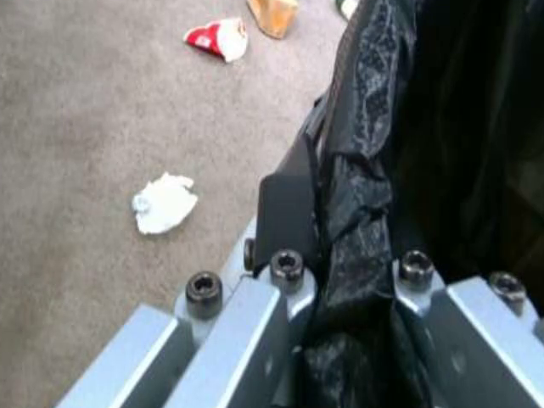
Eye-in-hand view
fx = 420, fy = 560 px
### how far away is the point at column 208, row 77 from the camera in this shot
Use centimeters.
92.9 cm

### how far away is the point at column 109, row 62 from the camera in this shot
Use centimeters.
84.4 cm

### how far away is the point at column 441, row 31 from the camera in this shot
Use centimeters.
14.8 cm

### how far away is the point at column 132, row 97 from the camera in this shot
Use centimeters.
81.0 cm

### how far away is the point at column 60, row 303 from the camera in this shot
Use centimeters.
55.4 cm

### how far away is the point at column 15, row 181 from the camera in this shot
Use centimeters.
62.8 cm

